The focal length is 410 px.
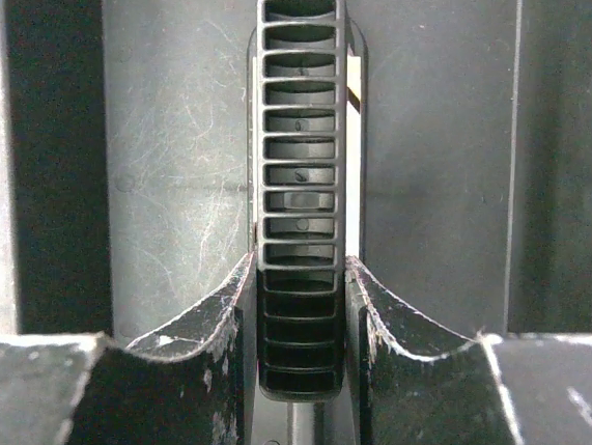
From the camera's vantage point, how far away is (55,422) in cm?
3.1

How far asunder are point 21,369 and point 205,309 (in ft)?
0.204

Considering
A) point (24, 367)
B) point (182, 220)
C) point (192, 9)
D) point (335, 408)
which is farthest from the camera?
point (182, 220)

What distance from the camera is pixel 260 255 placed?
12.1 cm

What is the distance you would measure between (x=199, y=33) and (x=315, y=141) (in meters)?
0.075

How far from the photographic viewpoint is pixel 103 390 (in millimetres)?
35

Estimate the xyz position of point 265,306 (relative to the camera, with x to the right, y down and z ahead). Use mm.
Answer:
(-9, 25, 123)

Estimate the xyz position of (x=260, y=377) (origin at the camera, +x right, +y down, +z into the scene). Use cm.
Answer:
(-1.1, 4.6, 12.3)

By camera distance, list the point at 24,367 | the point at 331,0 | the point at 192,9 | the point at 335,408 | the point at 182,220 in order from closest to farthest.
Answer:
the point at 24,367
the point at 331,0
the point at 192,9
the point at 335,408
the point at 182,220

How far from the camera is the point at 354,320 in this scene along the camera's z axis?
3.99 inches

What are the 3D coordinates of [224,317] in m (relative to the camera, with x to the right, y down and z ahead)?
(-0.016, 0.021, 0.090)

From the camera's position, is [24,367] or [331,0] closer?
[24,367]

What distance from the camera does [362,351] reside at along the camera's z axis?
0.090 m

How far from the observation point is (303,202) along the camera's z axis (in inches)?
4.64

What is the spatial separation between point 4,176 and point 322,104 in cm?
9.5

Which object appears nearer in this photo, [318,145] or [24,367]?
[24,367]

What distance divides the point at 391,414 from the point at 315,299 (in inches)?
2.22

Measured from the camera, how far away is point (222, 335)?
0.081 m

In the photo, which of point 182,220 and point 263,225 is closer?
point 263,225

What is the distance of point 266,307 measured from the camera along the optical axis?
0.123 metres

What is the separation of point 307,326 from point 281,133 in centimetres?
5.6

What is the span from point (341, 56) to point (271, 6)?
0.024 meters

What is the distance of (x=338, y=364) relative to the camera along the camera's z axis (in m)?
0.122
